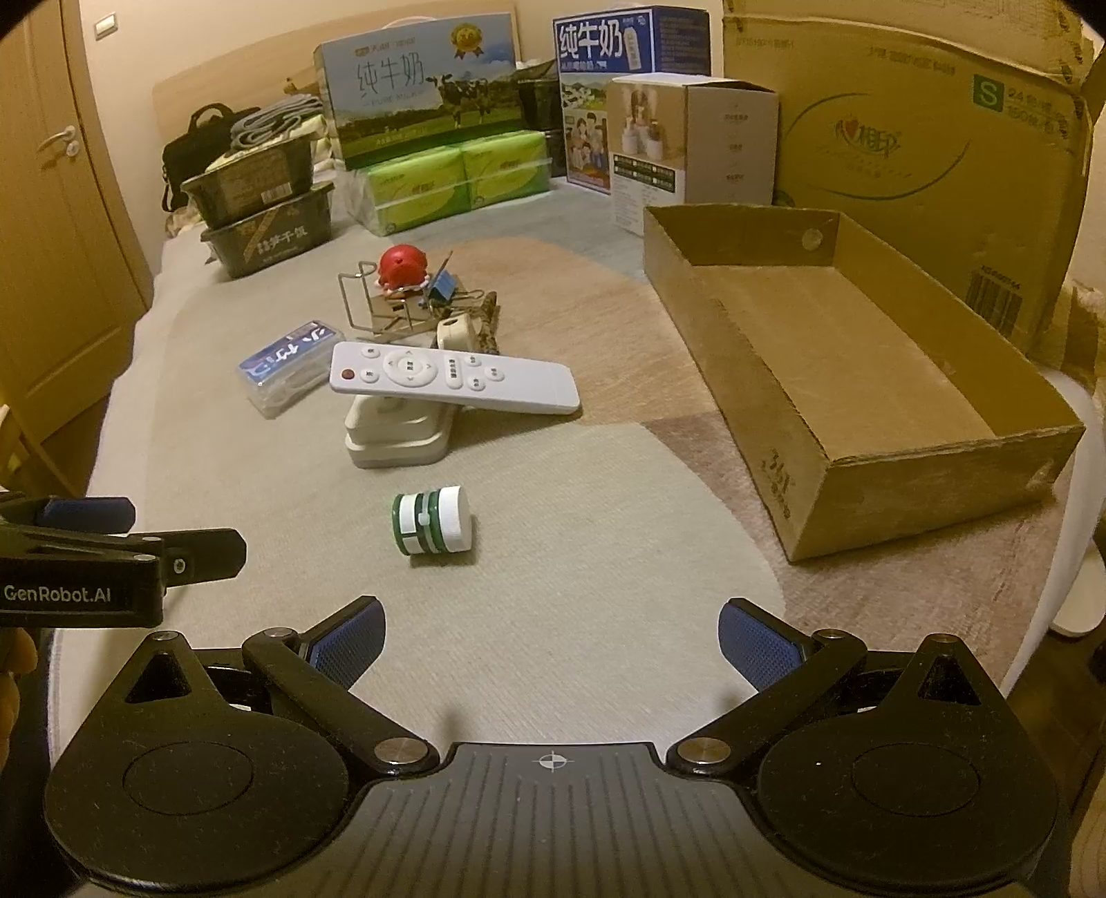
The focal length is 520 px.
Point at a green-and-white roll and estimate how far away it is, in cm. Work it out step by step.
Position in the image: (433, 519)
Edges: (426, 491), (437, 555)
Apparent size = sqrt((437 - 426)^2 + (555 - 491)^2) = 65 px
Actual size: about 3.0 cm
Depth = focal length * actual size / apparent size = 520 * 3.0 / 65 = 24.0 cm
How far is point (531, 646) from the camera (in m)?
0.210
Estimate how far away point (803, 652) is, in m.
0.088
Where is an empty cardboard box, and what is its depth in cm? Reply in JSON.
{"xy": [865, 359], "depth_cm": 33.3}
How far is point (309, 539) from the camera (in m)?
0.260
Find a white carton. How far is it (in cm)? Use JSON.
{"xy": [690, 149], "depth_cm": 39.4}
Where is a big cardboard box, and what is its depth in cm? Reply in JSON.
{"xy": [920, 137], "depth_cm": 28.5}
